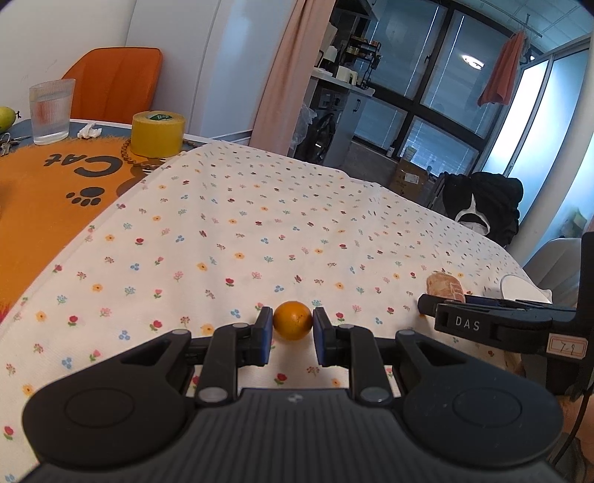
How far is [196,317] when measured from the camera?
156 millimetres

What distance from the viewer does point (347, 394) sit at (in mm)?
60

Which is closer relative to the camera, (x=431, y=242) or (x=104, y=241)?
(x=104, y=241)

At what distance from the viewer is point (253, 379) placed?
0.473 feet

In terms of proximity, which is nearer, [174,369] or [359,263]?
[174,369]

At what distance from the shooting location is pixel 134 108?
2.218ft

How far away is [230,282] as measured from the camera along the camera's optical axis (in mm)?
198

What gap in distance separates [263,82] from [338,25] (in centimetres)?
195.0

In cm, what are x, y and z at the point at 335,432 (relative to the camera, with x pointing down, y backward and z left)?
(3.8, -4.7, -0.9)

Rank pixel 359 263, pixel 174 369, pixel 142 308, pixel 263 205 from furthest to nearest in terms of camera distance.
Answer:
1. pixel 263 205
2. pixel 359 263
3. pixel 142 308
4. pixel 174 369

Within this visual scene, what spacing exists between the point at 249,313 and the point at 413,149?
2.730 m

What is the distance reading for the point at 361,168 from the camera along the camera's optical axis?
2.703 m

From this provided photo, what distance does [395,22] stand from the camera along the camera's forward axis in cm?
196.4

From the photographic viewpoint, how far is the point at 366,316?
213mm

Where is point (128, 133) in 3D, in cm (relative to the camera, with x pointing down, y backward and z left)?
(-18.8, -36.6, 27.2)

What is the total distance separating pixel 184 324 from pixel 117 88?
94.3 centimetres

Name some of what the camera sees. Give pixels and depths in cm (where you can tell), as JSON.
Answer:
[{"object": "small orange", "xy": [292, 324], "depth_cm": 14.4}, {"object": "orange chair", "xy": [115, 82], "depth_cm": 66.8}, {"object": "yellow tape roll", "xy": [158, 134], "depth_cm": 31.2}, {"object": "green fruit", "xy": [6, 117]}, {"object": "orange cat mat", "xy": [45, 193]}]

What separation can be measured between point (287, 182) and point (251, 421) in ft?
1.135
